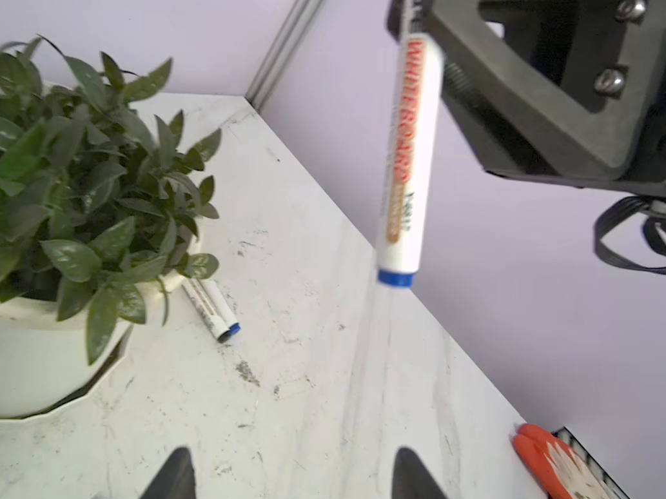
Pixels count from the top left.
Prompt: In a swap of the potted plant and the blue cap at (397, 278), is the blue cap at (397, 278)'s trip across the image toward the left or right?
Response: left

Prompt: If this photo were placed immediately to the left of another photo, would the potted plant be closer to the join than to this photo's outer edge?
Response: no

